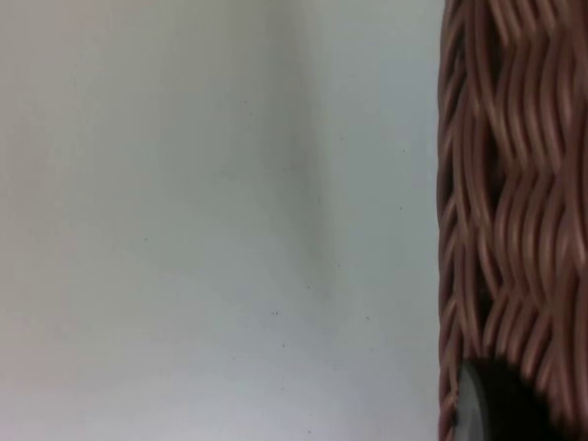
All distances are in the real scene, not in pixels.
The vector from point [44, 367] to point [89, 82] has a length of 5.5 in.
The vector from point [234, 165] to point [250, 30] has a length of 3.1 in.
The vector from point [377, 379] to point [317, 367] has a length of 1.7 in.
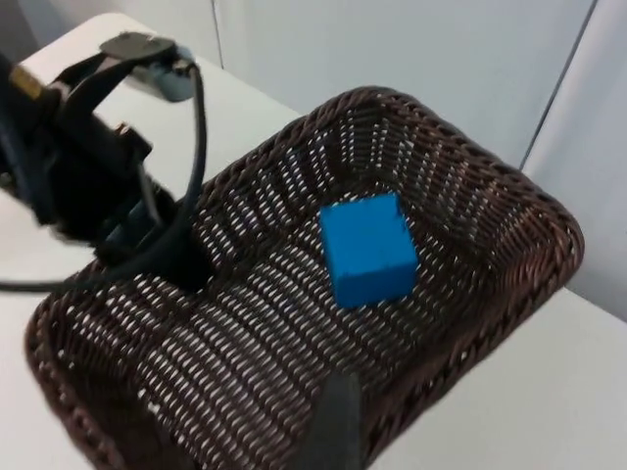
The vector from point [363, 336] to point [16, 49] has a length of 37.2 in.
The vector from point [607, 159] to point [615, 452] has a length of 9.9 in.
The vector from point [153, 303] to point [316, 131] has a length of 8.2 in.
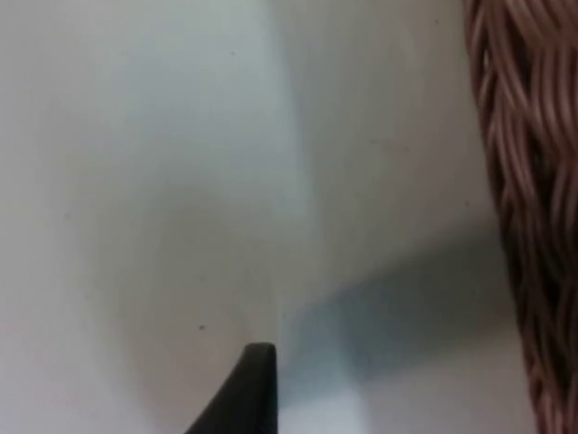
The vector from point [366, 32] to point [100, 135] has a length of 2.4 in.
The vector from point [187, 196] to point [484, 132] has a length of 2.7 in.
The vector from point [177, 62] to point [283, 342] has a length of 2.5 in.
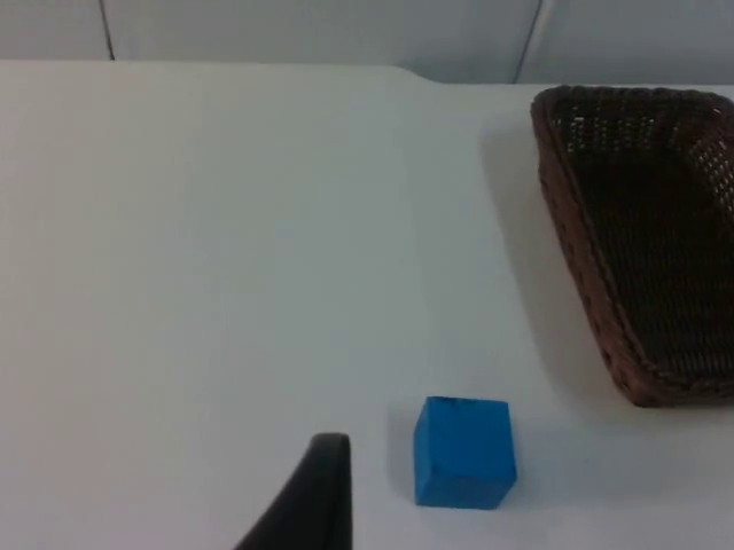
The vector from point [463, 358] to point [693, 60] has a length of 18.5 in.
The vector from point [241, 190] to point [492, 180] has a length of 8.5 in.
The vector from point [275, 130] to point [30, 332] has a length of 10.5 in.
